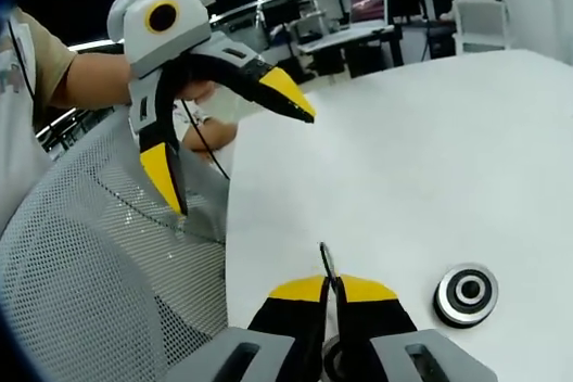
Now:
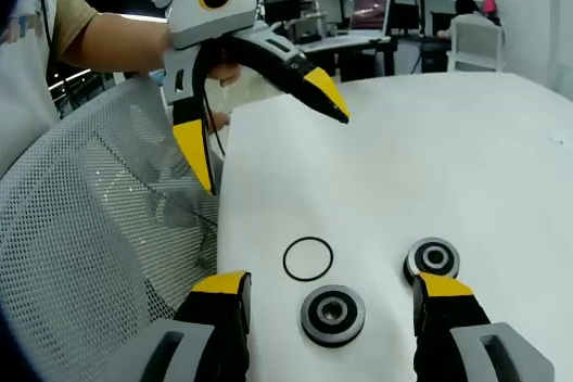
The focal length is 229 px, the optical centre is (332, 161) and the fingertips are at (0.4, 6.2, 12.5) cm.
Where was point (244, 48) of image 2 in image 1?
[205, 62]
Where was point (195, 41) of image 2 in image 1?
[155, 66]
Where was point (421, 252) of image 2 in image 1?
[454, 284]
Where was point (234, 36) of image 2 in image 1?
[192, 52]
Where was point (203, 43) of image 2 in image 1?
[164, 67]
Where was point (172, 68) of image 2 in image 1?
[137, 97]
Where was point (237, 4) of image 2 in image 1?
[185, 22]
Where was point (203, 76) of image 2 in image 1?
[169, 99]
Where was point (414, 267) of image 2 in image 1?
[445, 303]
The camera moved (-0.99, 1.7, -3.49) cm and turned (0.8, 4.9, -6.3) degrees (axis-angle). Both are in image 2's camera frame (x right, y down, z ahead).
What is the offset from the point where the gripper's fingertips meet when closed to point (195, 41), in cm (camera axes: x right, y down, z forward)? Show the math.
Match in image 1: (155, 66)
Lens distortion: too large to triangulate
Estimated depth ≈ 14.5 cm
Right of the camera ≈ -11.2 cm
Down from the camera ≈ -9.8 cm
Offset = (right, down, depth) − fingertips = (-11.2, -9.8, 14.5) − (0.4, 6.2, 12.5) = (-11.6, -16.0, 2.0) cm
Between the fingers? no
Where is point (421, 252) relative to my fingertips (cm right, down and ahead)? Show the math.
Match in image 1: (454, 284)
Lens distortion: too large to triangulate
Estimated depth ≈ 15.1 cm
Right of the camera ≈ 6.6 cm
Down from the camera ≈ 6.7 cm
Offset = (right, down, depth) − fingertips = (6.6, 6.7, 15.1) − (0.4, 6.2, 12.5) = (6.2, 0.5, 2.6) cm
Between the fingers? no
